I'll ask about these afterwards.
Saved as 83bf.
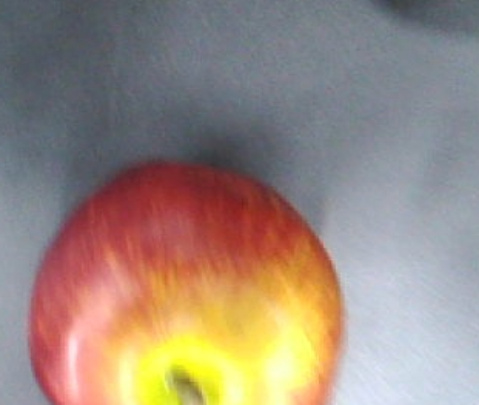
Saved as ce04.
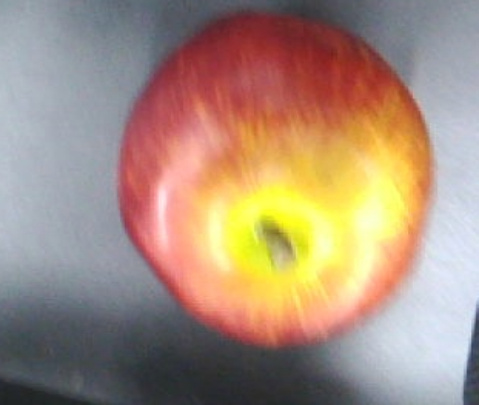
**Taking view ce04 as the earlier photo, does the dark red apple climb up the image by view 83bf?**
no

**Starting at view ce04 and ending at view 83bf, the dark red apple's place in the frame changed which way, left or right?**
left

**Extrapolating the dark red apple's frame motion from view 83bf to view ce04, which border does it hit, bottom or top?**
top

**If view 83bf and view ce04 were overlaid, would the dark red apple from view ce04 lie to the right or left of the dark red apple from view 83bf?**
right

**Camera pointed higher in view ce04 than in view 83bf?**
no

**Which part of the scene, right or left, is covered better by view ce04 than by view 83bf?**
left

